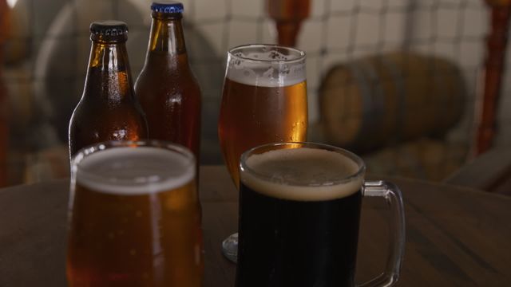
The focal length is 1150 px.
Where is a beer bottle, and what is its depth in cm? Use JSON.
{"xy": [107, 92], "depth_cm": 90.6}
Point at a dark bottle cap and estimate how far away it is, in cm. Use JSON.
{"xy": [108, 30], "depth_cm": 87.8}
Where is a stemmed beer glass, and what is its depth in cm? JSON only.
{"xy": [261, 106], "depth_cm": 95.8}
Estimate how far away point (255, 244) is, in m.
0.820
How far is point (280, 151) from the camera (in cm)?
85.4
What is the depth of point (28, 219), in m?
1.049
